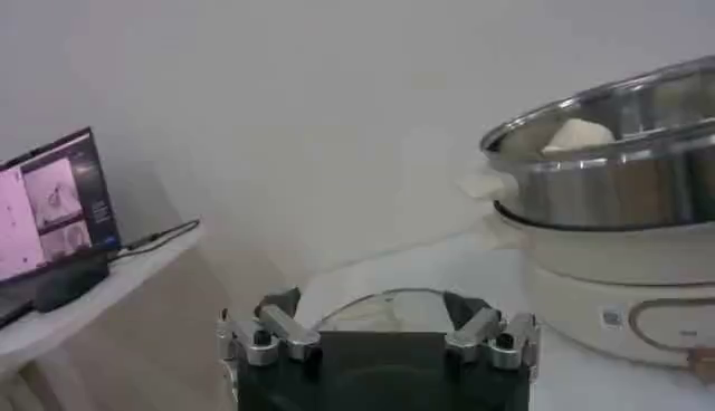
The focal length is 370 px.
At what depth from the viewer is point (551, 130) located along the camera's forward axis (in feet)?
1.636

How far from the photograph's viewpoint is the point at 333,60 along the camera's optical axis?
703 millimetres

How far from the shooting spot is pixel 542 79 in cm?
64.6

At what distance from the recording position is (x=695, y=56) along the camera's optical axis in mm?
593

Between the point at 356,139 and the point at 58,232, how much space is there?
63.3 cm

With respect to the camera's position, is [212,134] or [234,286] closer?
[212,134]

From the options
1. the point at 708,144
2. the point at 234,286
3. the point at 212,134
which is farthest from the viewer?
the point at 234,286

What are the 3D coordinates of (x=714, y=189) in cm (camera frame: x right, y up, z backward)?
(24.8, 1.1, -25.3)

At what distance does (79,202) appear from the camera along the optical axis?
28.59 inches

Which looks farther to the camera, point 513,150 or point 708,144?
point 513,150

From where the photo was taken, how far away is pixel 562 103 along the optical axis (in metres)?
0.498

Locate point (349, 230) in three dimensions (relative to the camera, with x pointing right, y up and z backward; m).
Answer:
(-0.013, -0.054, -0.806)

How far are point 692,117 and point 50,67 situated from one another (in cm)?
114.4

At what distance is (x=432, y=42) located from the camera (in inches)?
26.09

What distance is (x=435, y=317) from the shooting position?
533mm

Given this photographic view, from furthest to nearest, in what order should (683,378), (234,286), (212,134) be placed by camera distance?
(234,286) → (212,134) → (683,378)

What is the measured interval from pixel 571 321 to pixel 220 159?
2.310 ft

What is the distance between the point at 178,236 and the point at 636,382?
0.688 meters

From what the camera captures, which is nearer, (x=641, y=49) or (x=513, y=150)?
(x=513, y=150)

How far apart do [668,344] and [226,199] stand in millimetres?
773

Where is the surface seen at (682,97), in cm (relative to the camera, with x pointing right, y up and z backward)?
(38.9, 12.9, -43.6)

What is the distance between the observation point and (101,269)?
56.6 cm

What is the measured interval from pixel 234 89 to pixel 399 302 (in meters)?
0.529
